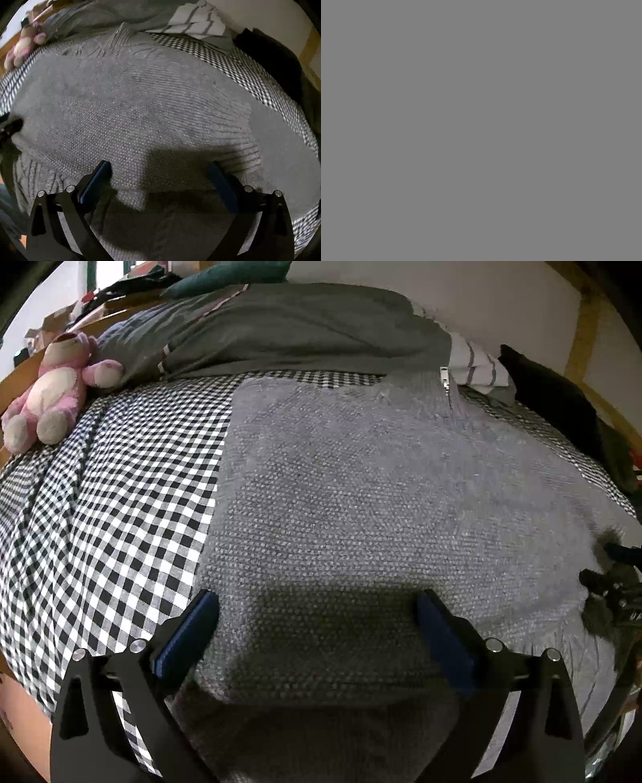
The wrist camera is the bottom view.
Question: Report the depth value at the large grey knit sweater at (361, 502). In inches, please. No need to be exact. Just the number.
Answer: 6

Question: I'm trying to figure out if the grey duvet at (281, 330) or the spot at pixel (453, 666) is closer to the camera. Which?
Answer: spot at pixel (453, 666)

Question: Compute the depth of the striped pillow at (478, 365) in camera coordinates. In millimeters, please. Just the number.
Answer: 359

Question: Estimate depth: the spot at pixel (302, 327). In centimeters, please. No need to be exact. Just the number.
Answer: 33

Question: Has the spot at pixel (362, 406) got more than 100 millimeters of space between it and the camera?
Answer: Yes

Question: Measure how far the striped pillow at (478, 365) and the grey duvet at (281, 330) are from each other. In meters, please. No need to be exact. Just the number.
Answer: 0.41

